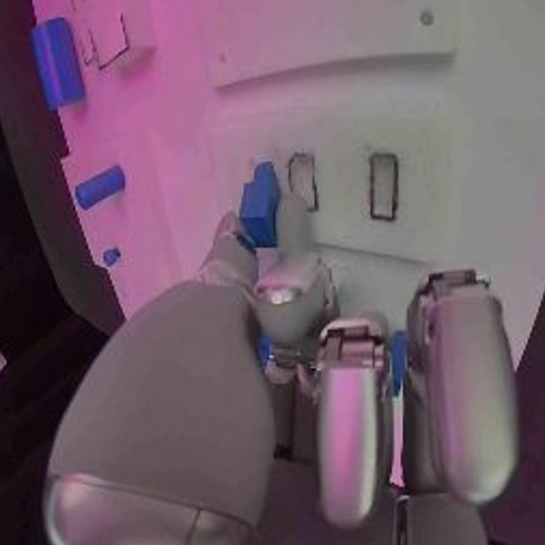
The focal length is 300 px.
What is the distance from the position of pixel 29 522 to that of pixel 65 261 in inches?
22.42

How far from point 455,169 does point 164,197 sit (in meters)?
0.178

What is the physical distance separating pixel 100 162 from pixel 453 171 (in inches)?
9.23

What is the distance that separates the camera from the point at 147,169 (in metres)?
0.189

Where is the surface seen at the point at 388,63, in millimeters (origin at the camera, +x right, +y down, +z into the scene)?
(47, -65, 102)

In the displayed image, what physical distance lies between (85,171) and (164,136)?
0.339ft

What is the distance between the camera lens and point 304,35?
10.7cm

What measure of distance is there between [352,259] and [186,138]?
0.365ft

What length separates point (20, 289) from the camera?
0.684 m

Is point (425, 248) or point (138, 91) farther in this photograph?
point (138, 91)

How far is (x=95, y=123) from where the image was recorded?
20.7 centimetres

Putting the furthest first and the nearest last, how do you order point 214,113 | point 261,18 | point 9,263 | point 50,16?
1. point 9,263
2. point 50,16
3. point 214,113
4. point 261,18

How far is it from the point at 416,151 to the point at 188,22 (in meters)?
0.125

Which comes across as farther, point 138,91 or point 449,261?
point 138,91

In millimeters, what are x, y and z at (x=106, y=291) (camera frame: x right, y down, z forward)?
(-209, 18, 339)

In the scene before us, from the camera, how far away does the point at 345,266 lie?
15.2 cm

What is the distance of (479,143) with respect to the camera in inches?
3.81

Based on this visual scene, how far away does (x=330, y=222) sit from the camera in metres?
0.138

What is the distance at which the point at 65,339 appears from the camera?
2.737 feet

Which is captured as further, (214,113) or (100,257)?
(100,257)

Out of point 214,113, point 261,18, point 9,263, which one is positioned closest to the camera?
point 261,18

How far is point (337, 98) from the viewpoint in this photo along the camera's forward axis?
0.118 meters

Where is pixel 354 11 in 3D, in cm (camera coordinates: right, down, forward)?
(3.2, -7.8, 9.4)
